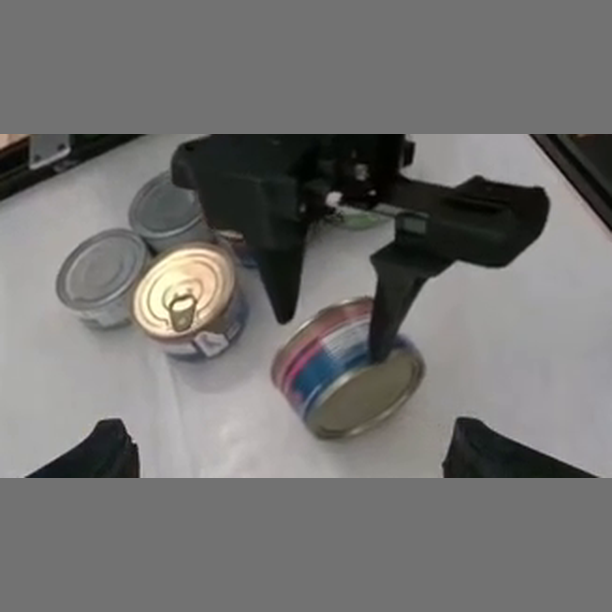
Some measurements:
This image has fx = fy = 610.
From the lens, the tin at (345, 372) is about 330 mm away.
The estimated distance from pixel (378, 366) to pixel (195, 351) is 163 mm.
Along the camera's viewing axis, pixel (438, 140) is 548 mm out.
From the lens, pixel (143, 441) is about 440 mm away.
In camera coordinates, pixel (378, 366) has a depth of 335 mm.
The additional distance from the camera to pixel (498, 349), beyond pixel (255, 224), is 160 mm.
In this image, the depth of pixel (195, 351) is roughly 444 mm.
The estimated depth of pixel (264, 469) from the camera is 405 mm.
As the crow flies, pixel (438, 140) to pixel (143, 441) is 355 mm.
